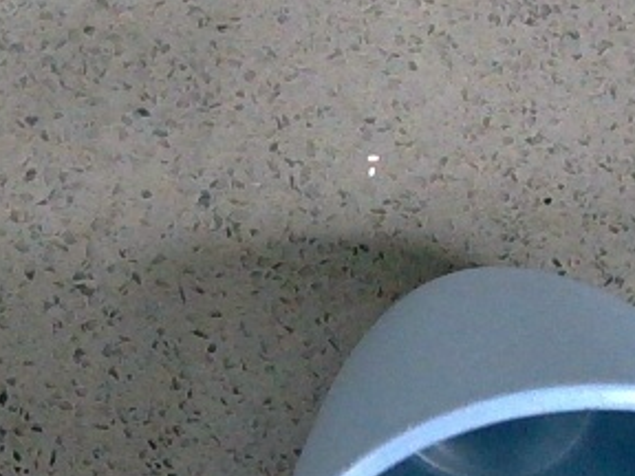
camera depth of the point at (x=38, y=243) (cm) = 19.3
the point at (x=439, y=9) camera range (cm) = 22.3
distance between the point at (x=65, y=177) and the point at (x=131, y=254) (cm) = 2.3
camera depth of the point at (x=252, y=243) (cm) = 20.2
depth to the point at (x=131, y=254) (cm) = 19.7
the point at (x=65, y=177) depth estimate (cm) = 19.7
